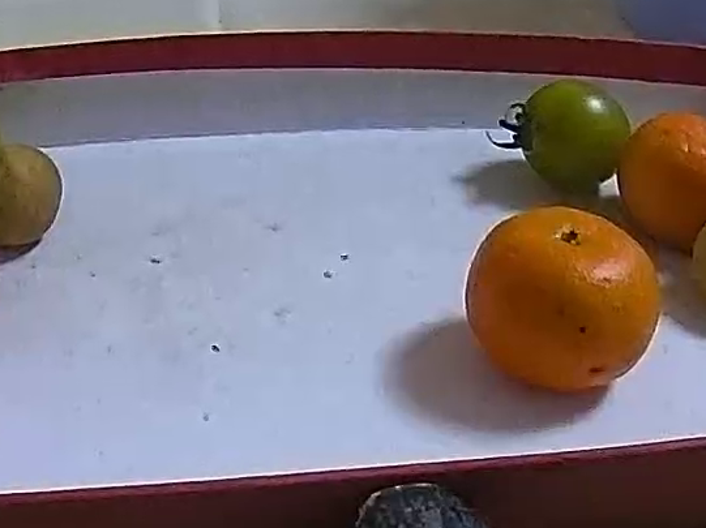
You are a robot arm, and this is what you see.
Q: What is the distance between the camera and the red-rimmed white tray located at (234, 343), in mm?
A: 230 mm
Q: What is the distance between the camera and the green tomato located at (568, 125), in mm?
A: 269 mm
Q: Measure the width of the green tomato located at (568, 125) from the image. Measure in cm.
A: 3.2 cm
